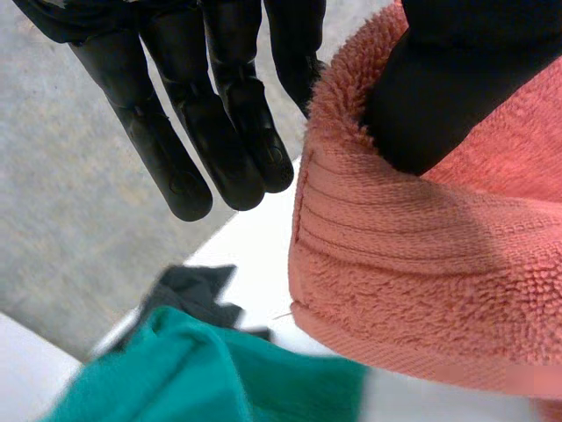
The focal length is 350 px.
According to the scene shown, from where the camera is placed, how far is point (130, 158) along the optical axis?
0.56m

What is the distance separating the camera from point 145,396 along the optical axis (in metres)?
0.26

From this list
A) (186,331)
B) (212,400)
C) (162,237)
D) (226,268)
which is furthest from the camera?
(162,237)

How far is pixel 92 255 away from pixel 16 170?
6.53 inches

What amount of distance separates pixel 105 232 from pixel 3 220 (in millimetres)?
135

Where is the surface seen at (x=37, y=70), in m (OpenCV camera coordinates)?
(-0.342, -0.200, 0.478)

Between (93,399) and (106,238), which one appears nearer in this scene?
(93,399)

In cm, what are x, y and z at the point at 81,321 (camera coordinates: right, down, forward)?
(-33.9, 18.2, 57.8)

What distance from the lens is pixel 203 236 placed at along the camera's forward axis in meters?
0.64

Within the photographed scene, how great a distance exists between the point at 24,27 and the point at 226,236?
1.353ft

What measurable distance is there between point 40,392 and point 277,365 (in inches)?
16.27

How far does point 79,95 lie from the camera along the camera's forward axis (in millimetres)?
506

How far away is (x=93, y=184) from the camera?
54.1cm

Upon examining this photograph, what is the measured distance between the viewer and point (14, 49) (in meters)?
0.46

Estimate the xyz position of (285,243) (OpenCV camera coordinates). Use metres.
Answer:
(0.005, 0.042, 0.481)

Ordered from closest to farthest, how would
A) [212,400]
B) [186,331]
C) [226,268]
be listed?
[212,400] → [186,331] → [226,268]

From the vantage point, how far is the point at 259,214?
1.986 feet

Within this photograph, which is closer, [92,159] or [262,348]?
[262,348]

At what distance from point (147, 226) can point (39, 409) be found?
29.5cm

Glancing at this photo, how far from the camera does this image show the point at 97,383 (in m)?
0.27

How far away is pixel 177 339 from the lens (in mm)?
295

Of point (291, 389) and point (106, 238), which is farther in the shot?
point (106, 238)

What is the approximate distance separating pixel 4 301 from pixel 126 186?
0.813 ft
